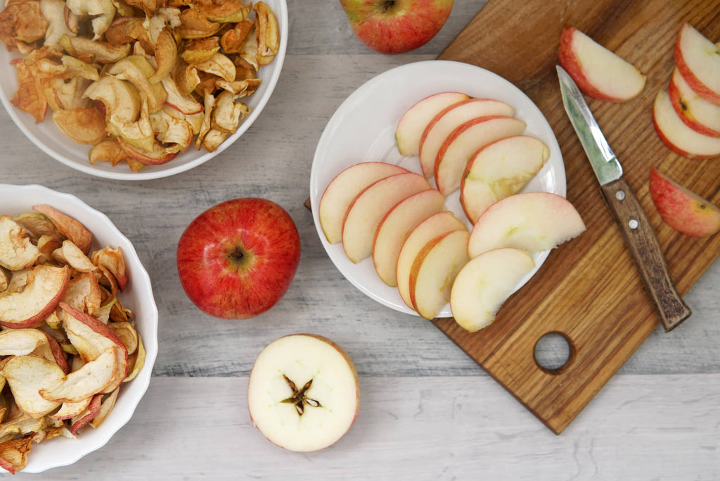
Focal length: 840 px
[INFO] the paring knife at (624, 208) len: 17.3 centimeters.
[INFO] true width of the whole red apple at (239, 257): 7.6 centimeters.
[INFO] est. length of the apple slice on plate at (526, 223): 6.4 centimeters.
